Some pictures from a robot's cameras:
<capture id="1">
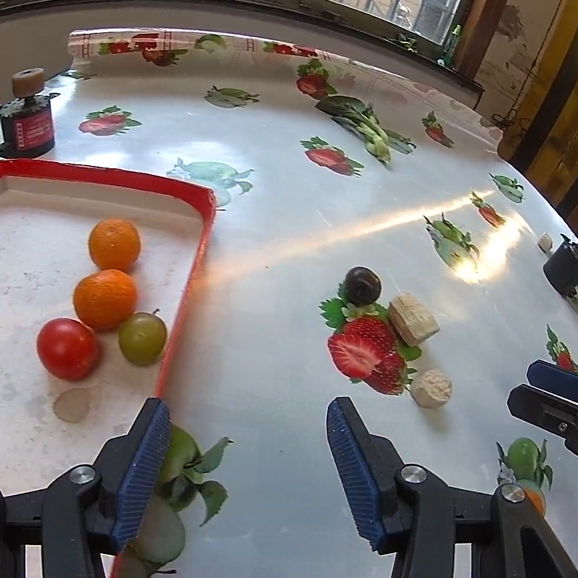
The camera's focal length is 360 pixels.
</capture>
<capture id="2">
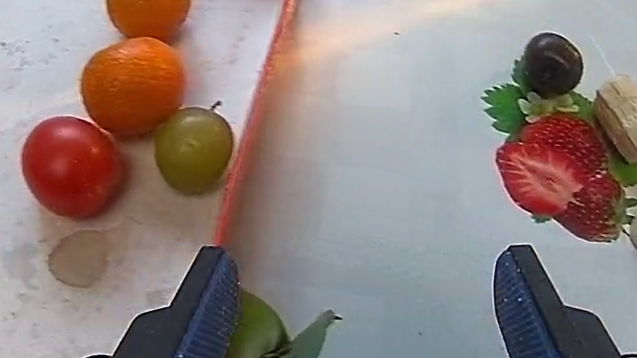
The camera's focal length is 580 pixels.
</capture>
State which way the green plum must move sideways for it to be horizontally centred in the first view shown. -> right
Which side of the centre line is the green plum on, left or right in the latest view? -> left
